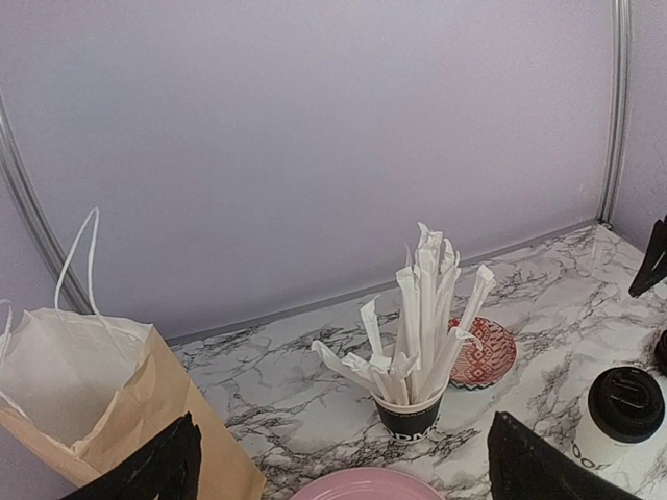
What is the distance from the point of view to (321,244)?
60.6cm

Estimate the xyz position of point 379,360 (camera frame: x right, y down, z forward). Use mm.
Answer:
(28, 73, 241)

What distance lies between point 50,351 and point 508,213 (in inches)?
31.21

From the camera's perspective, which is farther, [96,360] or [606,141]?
[606,141]

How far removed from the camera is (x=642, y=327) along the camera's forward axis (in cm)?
42.6

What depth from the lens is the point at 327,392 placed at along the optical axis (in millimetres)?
470

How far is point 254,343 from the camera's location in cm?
57.7

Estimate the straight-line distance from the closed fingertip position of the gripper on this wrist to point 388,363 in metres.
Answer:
0.15

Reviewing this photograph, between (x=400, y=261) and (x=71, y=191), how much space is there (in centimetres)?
60.5

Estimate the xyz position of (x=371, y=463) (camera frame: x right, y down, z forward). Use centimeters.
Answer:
(3.7, 24.4, 36.8)

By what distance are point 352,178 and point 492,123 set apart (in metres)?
0.28

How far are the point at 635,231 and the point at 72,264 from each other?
121.5cm

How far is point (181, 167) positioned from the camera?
1.604 ft

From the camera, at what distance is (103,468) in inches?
6.11

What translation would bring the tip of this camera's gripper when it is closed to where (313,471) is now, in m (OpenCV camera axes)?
(-0.033, 0.204, 0.276)

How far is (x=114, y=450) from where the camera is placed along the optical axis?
16.5 cm

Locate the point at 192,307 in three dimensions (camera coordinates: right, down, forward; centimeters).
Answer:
(-27.3, 9.4, 60.8)

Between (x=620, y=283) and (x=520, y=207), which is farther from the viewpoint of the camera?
(x=520, y=207)

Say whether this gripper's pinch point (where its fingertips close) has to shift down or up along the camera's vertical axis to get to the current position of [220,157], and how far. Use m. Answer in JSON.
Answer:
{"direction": "up", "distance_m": 0.203}

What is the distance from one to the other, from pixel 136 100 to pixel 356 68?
33.4 centimetres

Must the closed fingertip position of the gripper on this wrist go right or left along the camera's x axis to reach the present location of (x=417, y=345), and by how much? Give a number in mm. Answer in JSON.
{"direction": "right", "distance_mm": 74}

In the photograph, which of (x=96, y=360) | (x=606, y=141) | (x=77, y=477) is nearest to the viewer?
(x=77, y=477)

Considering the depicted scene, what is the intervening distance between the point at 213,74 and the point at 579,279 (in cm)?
71.5

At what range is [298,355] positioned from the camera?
0.54 m

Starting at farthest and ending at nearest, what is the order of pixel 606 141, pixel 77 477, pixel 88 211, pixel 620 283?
pixel 606 141 > pixel 620 283 > pixel 88 211 > pixel 77 477

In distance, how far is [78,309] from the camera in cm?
53.0

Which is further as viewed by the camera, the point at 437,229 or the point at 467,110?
the point at 437,229
